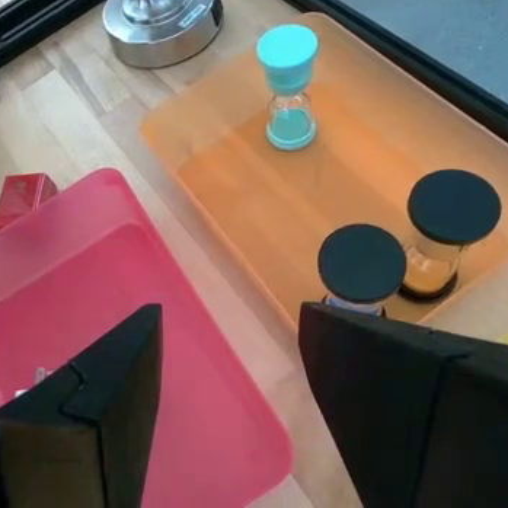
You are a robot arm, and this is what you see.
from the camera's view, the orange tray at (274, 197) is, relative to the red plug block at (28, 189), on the right.
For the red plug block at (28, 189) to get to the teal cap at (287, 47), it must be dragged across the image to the right.
